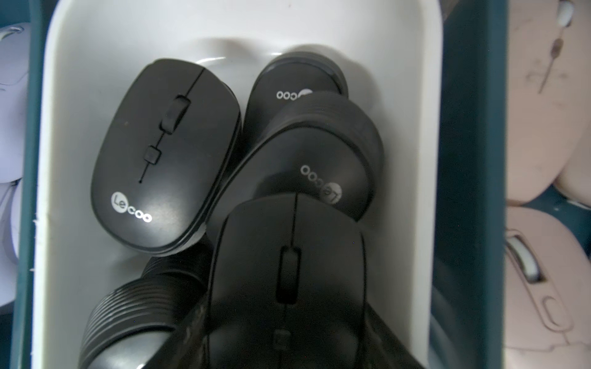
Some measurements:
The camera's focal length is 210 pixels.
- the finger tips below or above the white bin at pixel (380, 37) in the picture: below
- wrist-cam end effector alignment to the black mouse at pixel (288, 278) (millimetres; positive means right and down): (1, -33)
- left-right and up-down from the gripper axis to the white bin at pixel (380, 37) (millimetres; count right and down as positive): (39, -101)
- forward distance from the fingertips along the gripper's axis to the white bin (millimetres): 40
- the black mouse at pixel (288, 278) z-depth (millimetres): 67
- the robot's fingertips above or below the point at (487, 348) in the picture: above
